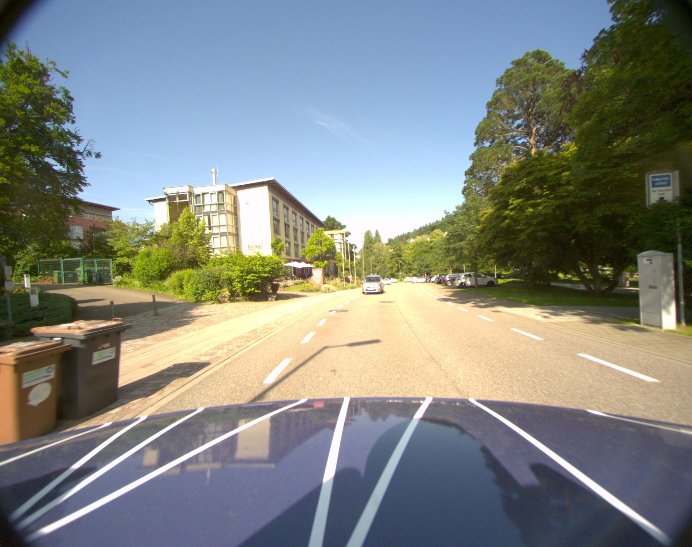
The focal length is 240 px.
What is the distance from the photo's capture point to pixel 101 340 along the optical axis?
115 inches

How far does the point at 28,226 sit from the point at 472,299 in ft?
115

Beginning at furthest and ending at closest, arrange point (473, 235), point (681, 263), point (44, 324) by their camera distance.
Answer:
point (473, 235)
point (44, 324)
point (681, 263)

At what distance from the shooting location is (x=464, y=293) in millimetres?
18512

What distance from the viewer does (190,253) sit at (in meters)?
21.1

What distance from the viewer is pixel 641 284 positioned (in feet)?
18.7

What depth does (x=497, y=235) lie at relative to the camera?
1372 centimetres

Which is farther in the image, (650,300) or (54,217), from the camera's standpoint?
(54,217)

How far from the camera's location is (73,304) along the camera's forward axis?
948 centimetres

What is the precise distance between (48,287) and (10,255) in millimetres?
10910

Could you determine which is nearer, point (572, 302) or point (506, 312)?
point (506, 312)

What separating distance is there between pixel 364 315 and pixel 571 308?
8.35 metres

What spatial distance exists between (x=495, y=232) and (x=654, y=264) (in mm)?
9550

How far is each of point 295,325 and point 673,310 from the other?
10371 millimetres

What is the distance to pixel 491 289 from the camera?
65.8ft

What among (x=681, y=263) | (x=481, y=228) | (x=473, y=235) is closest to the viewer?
(x=681, y=263)

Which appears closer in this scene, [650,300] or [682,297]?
[650,300]

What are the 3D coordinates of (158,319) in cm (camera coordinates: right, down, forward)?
(-756, 173, 976)

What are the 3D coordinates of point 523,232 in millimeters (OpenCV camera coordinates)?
(9567, -2356, 13197)

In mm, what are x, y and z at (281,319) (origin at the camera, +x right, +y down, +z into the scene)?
(-2558, 1687, 9404)

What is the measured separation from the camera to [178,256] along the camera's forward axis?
1926cm

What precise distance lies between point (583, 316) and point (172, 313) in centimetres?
1574

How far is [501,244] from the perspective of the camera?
13569 mm
